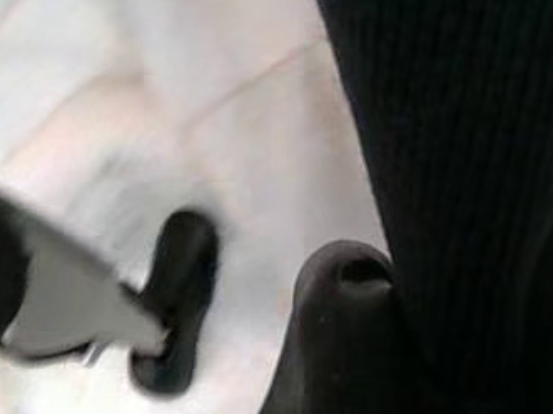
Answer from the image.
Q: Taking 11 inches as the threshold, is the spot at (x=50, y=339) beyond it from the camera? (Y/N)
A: Y.
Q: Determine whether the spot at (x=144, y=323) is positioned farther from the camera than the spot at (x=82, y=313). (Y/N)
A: Y.
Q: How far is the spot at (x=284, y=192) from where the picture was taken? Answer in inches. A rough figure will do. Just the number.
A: 27
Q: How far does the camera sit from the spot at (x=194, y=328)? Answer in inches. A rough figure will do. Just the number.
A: 26
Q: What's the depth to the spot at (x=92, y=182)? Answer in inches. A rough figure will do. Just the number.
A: 30
